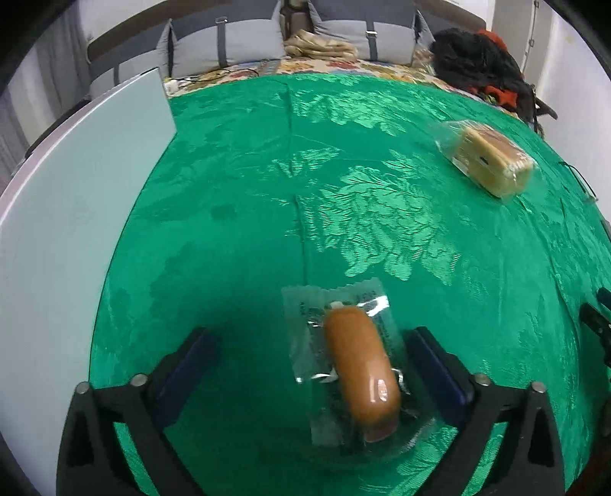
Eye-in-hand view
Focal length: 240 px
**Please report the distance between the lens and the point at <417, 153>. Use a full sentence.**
In camera coordinates, the point at <417, 153> has a depth of 20.2 cm.

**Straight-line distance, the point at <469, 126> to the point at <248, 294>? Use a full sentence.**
The actual distance between the point at <469, 126> and the point at <248, 294> is close to 24.7 cm.

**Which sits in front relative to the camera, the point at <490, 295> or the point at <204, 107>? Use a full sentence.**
Comparing how far the point at <490, 295> and the point at <204, 107> are from the camera, the nearer is the point at <490, 295>.

